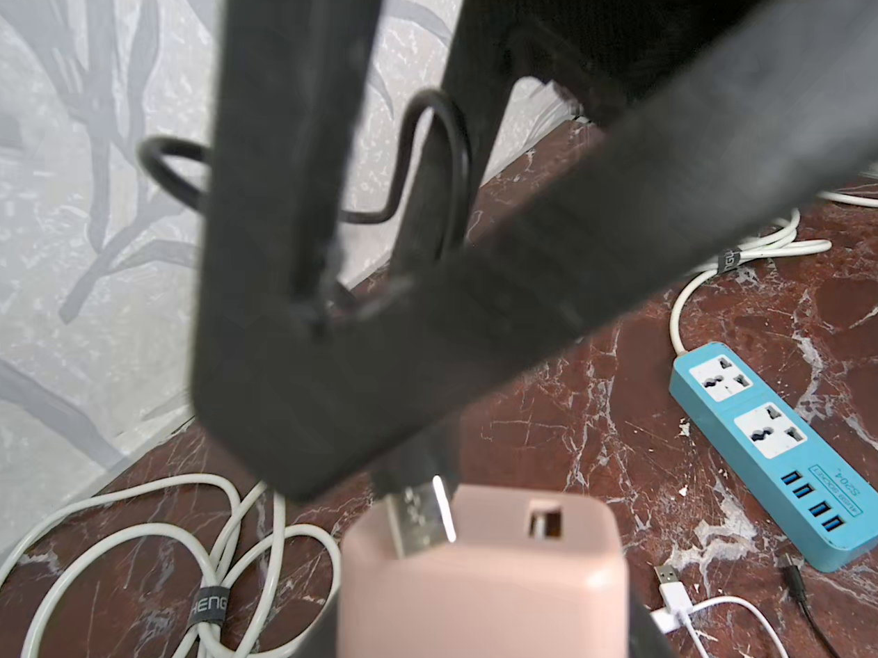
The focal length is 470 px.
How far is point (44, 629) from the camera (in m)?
0.358
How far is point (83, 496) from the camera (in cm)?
43.6
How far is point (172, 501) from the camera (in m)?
0.414
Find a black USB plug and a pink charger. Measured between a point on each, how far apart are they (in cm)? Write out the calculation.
Black USB plug: pixel (418, 517), depth: about 6.1 cm
Pink charger: pixel (488, 636), depth: about 5.9 cm
Gap across the image: about 1.6 cm
Depth gap = 6.1 - 5.9 = 0.2 cm
Distance = sqrt(gap across the image^2 + depth gap^2) = sqrt(1.6^2 + 0.2^2) = 1.6 cm
